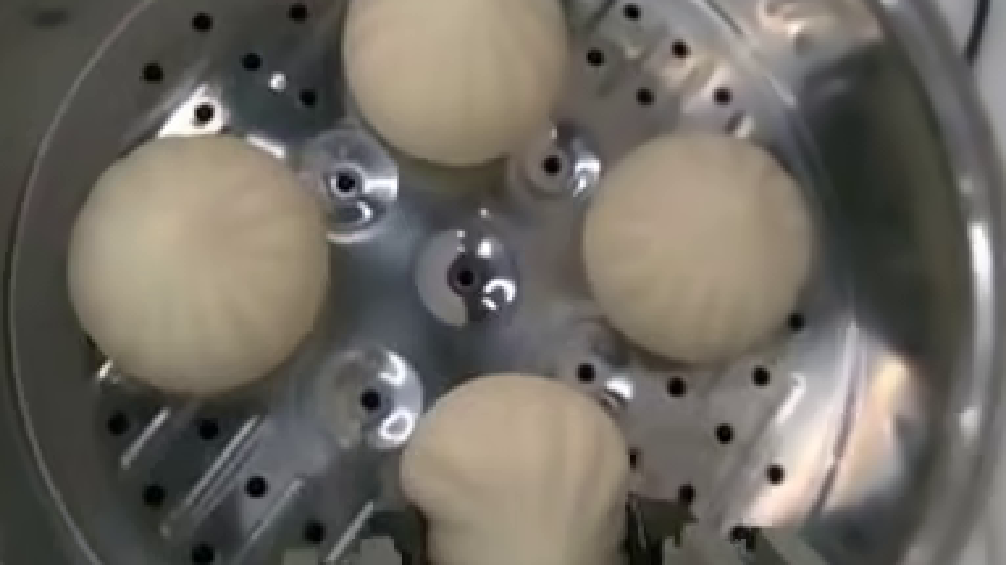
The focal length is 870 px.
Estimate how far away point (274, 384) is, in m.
0.274
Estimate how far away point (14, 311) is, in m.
0.252
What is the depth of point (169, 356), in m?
0.242
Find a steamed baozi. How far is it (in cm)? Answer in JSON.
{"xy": [200, 224], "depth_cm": 23.5}
